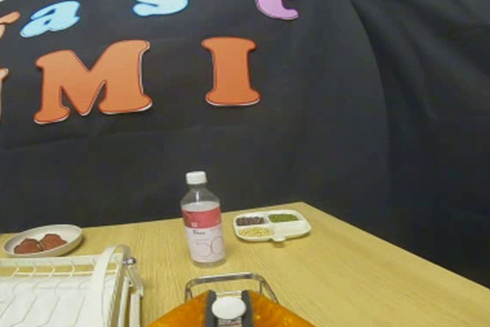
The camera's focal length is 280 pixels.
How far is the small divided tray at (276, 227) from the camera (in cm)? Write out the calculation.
Actual size ≈ 16.6 cm
Edges: (232, 225), (309, 225)
Size in pixels = 309 - 232 = 77 px
Distance from the camera = focal length × actual size / size in pixels = 280 × 16.6 / 77 = 60.4 cm
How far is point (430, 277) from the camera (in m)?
0.34
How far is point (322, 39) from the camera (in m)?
0.72
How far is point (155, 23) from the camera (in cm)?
62.7
